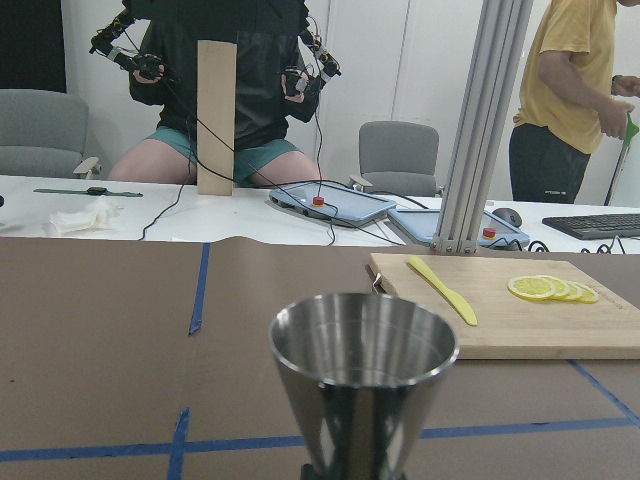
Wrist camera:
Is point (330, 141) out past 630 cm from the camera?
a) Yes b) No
b) No
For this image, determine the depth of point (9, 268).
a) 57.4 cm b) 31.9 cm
a) 57.4 cm
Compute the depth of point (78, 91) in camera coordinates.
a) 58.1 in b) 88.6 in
b) 88.6 in
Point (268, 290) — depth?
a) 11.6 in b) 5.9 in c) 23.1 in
c) 23.1 in
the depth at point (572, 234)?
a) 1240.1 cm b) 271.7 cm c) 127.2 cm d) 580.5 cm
c) 127.2 cm
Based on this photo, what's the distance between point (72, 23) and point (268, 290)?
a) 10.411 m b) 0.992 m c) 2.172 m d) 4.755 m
c) 2.172 m
